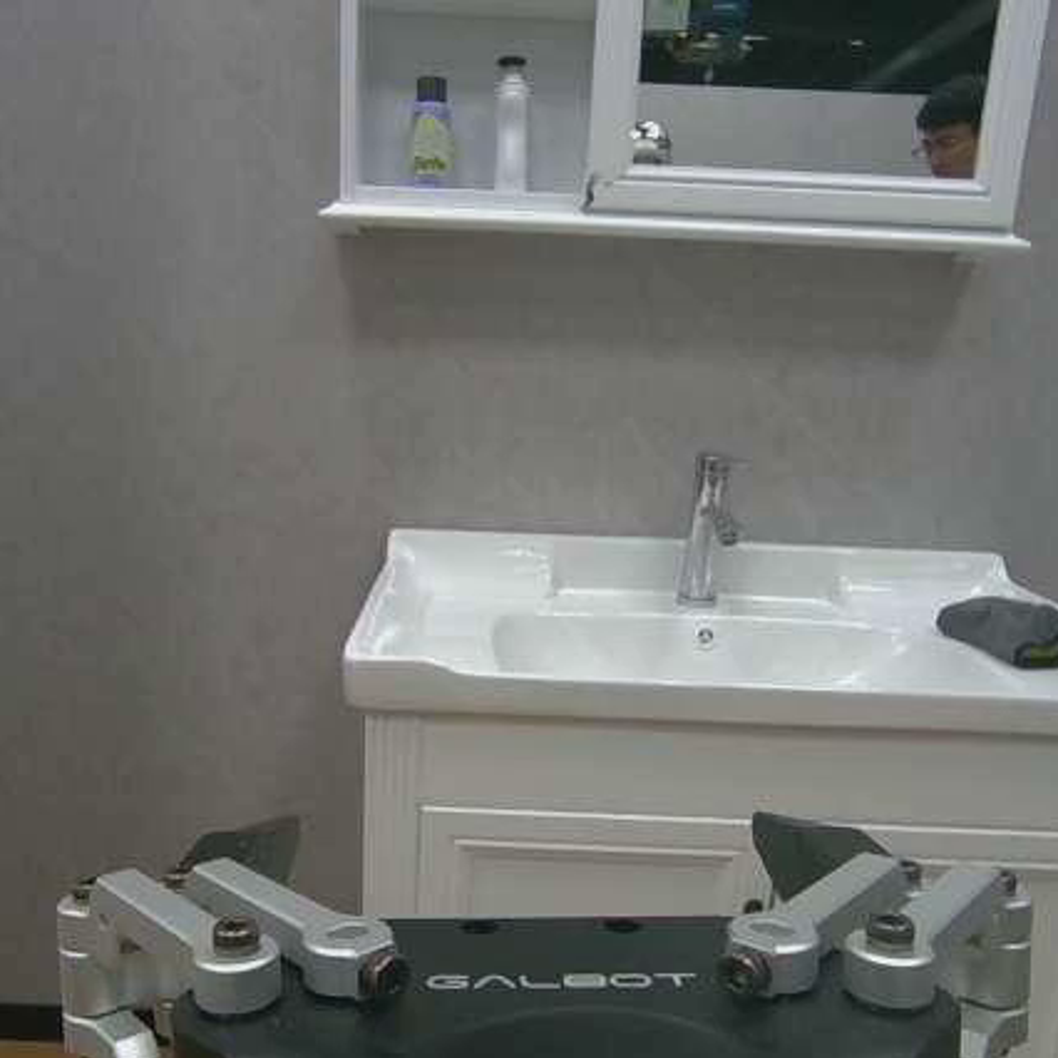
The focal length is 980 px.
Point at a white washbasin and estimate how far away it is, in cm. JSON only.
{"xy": [478, 622], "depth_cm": 111.5}
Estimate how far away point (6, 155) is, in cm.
114.9
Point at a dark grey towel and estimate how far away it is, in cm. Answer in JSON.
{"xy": [1024, 634], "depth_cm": 100.6}
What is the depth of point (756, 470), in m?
1.242
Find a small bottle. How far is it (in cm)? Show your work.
Location: (510, 88)
Opposite edges: (511, 192), (514, 56)
Span in the image = √((514 - 511)² + (192 - 56)²) = 136 px
True span ≈ 14.7 cm
Distance from the camera = focal length × true span / span in the image = 980 × 14.7 / 136 = 105.9 cm
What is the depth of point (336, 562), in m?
1.274
